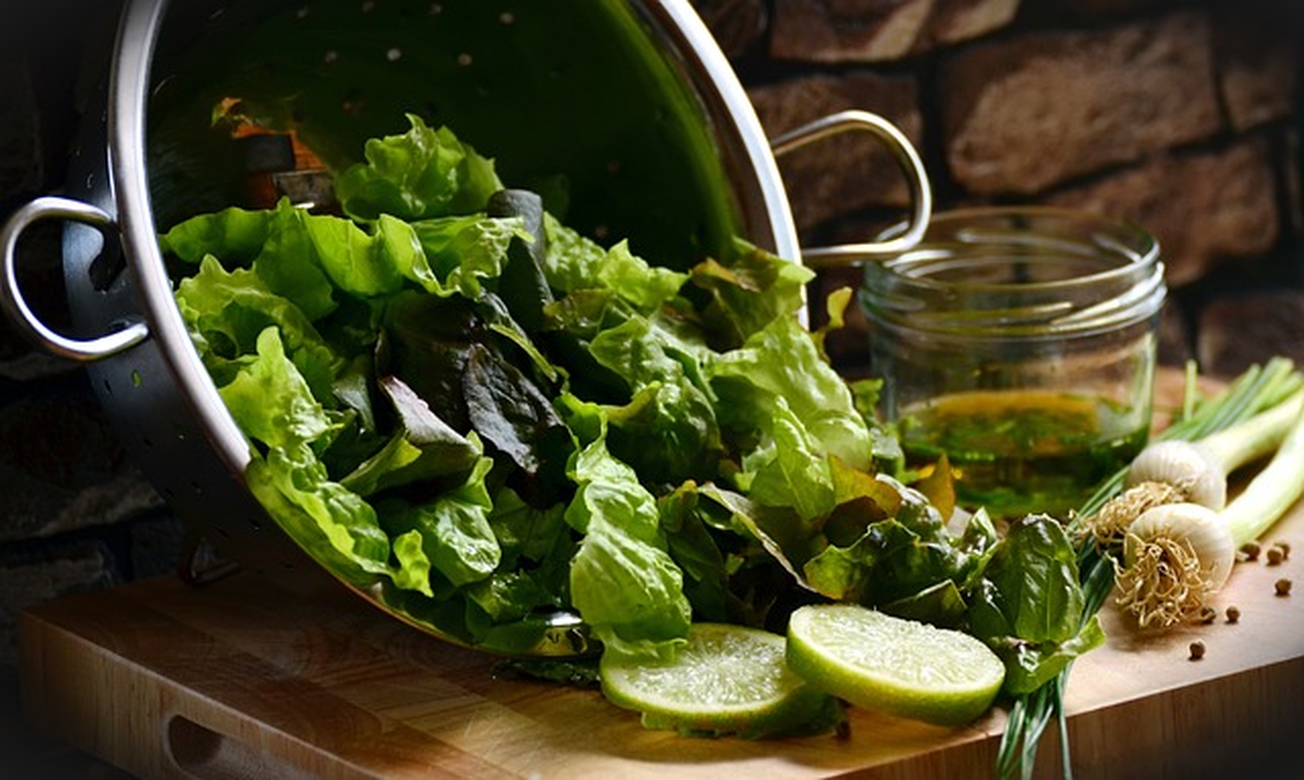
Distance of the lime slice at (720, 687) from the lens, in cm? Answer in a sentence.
Relative to the camera, the lime slice at (720, 687) sits at a depth of 66.2 centimeters.
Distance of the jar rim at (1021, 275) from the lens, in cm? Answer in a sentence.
Relative to the camera, the jar rim at (1021, 275) sits at a depth of 86.6 centimeters.
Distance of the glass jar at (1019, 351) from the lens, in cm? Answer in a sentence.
Relative to the camera, the glass jar at (1019, 351) sits at a depth of 80.9 centimeters.
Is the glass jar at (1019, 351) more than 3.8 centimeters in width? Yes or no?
yes
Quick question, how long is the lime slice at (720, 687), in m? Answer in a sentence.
The object referred to as the lime slice at (720, 687) is roughly 0.056 meters long.
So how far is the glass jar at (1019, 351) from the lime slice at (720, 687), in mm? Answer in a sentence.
The actual distance between the glass jar at (1019, 351) and the lime slice at (720, 687) is close to 190 millimeters.
